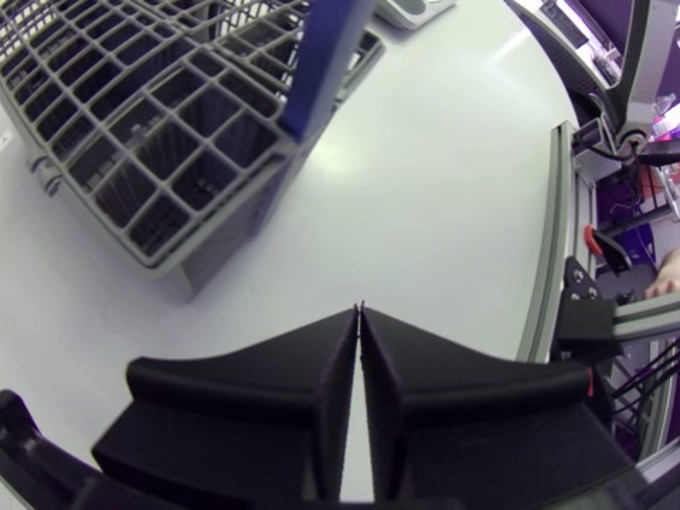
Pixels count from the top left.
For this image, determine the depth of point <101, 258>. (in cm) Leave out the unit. 16.9
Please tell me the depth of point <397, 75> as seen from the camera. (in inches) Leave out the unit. 12.1
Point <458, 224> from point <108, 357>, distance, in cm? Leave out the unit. 30.1
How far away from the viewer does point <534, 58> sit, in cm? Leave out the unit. 51.4
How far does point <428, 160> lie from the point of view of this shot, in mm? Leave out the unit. 289
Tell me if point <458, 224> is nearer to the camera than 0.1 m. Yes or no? No.
